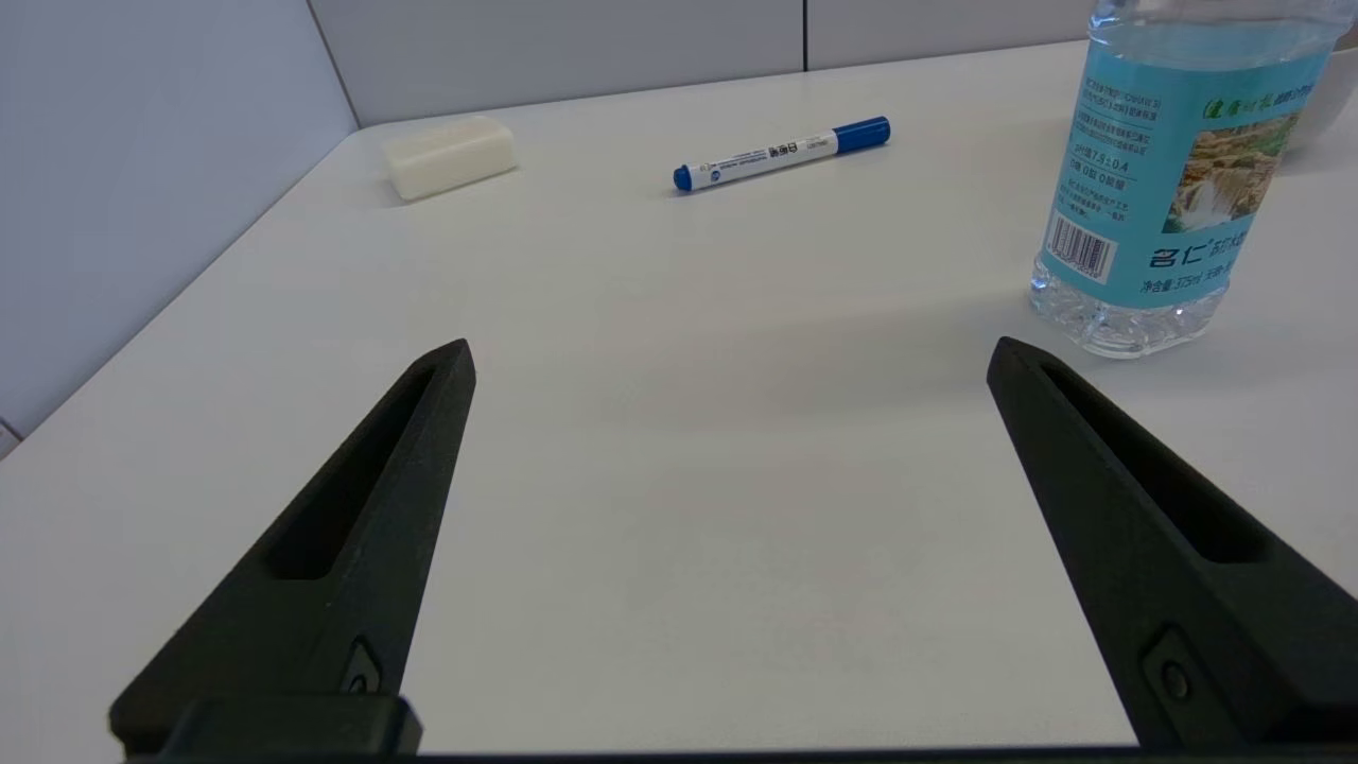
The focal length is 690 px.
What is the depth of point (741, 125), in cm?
50.2
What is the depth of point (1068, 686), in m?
0.17
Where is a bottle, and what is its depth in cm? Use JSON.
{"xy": [1166, 181], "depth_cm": 21.6}
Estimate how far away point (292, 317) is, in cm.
36.2
